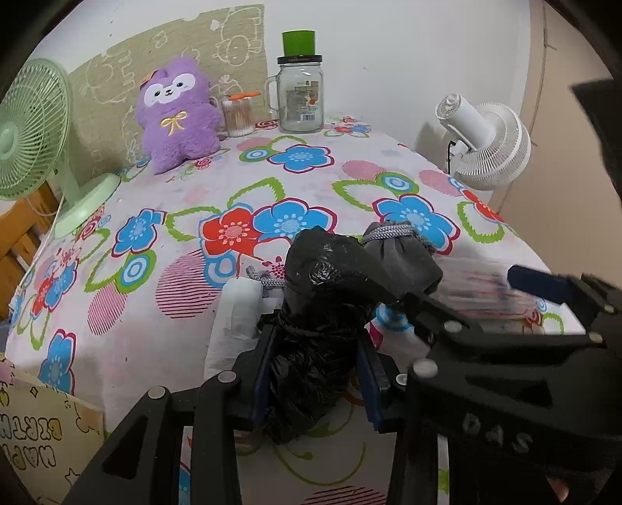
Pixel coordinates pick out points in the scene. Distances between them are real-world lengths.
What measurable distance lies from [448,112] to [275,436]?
67.3cm

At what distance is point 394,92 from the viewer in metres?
0.470

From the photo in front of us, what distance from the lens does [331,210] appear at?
0.213 meters

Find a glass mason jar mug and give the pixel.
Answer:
[300,95]

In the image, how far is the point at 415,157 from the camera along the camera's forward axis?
300mm

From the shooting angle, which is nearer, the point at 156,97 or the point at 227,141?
the point at 156,97

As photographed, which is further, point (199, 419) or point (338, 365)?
point (338, 365)

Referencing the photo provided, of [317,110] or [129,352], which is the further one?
[317,110]

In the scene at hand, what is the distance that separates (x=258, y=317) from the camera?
13.4 cm

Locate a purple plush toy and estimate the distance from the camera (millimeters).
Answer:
(177,113), 260 millimeters

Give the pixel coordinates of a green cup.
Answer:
[299,42]

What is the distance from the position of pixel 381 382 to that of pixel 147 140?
42.5 centimetres

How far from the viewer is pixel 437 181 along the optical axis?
0.838ft

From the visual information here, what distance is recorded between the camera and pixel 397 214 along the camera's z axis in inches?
8.23

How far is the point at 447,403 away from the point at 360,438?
68 mm

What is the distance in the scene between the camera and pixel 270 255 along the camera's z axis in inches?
7.08

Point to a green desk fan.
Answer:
(27, 131)

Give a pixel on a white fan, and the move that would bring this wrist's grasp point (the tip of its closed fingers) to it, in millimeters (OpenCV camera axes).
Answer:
(485,143), offset (453, -372, 309)

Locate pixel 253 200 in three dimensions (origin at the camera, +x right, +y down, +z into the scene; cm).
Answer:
(-6.0, -7.2, 22.8)

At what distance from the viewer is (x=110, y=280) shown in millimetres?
167

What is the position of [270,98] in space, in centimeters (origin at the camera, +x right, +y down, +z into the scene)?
(-8.9, -36.1, 39.9)

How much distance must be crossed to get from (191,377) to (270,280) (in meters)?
0.084
